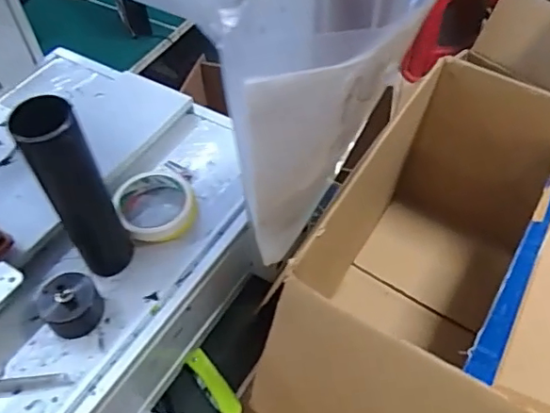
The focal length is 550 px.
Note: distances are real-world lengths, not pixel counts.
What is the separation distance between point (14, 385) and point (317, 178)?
14.34 inches

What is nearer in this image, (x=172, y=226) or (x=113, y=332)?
(x=113, y=332)

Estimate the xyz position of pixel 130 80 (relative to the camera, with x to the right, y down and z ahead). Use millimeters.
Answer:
(-212, -185, 803)

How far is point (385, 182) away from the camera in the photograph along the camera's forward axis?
82.6 centimetres

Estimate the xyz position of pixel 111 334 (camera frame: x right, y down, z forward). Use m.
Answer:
(-0.169, 0.132, 0.564)

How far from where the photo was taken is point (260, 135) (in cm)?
45.1

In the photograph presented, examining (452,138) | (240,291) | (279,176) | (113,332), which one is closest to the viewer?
(279,176)

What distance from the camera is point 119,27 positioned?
133.3 centimetres

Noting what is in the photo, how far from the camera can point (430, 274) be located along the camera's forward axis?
969 millimetres

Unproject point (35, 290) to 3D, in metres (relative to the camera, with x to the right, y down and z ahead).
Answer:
(-0.273, 0.096, 0.622)

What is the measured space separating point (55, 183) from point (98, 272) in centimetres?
13.7

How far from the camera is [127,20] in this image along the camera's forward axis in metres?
1.31

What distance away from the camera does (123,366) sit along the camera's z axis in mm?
551

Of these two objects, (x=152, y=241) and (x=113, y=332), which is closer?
(x=113, y=332)

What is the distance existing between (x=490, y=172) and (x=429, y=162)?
0.347 feet

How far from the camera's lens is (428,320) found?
2.920ft

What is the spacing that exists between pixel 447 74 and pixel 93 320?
1.964 ft

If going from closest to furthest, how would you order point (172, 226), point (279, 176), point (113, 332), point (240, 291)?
point (279, 176) → point (113, 332) → point (172, 226) → point (240, 291)

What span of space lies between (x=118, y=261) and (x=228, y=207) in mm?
146

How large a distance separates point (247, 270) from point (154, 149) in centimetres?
20.5

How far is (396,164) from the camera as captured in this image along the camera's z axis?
83.2 cm

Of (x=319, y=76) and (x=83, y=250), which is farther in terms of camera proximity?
(x=83, y=250)

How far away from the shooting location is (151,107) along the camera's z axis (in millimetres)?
777
